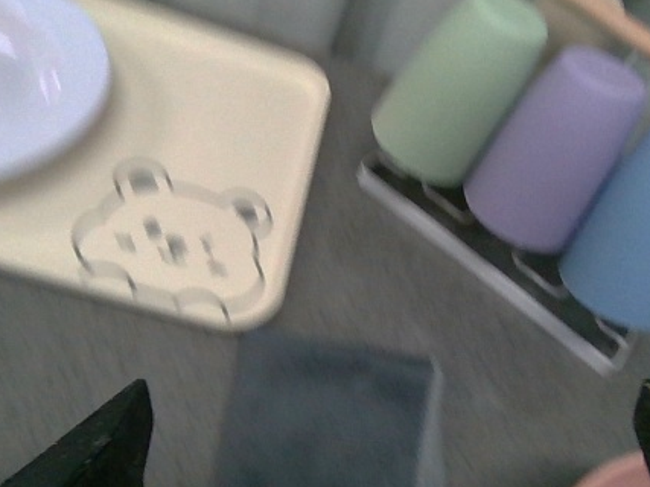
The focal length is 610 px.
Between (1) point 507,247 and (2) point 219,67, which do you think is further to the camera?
(2) point 219,67

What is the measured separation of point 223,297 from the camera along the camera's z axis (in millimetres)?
365

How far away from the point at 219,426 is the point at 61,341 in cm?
9.7

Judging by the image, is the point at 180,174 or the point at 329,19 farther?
the point at 329,19

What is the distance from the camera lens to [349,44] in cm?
58.0

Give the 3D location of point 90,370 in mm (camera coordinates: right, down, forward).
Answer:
(-124, 67, 319)

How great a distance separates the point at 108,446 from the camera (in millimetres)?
81

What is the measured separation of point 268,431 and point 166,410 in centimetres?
5.4

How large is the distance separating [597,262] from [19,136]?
0.37 metres

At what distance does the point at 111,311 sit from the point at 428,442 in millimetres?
192

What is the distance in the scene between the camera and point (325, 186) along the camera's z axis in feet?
1.49

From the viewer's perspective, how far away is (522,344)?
411 mm

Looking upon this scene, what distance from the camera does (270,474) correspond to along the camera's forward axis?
304mm

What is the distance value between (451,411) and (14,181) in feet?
0.99

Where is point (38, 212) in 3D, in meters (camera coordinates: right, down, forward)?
(-0.173, -0.019, 0.368)

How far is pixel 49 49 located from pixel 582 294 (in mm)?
405

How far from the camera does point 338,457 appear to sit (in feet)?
1.04

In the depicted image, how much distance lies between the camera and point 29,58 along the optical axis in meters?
0.45

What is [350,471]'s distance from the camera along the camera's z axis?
0.32 m

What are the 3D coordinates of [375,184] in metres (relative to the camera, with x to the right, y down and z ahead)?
(0.038, -0.044, 0.458)

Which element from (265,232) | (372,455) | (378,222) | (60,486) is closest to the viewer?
(60,486)

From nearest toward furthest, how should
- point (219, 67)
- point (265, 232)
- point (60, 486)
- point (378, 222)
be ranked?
point (60, 486)
point (265, 232)
point (378, 222)
point (219, 67)

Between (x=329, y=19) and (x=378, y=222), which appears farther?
(x=329, y=19)
